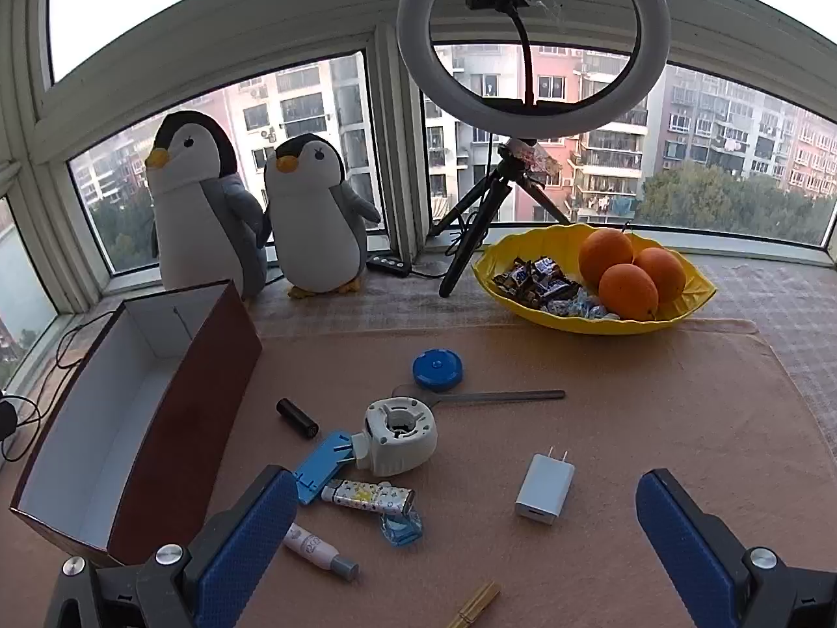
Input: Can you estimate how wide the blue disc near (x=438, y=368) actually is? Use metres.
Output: 0.051 metres
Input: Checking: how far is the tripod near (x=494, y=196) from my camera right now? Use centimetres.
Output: 46.0 centimetres
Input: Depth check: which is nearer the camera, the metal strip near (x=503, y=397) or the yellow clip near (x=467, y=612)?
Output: the yellow clip
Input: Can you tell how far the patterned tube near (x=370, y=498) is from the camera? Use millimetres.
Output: 288 millimetres
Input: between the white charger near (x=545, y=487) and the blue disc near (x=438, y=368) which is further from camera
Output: the blue disc
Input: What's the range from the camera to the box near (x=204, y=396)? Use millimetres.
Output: 317 millimetres
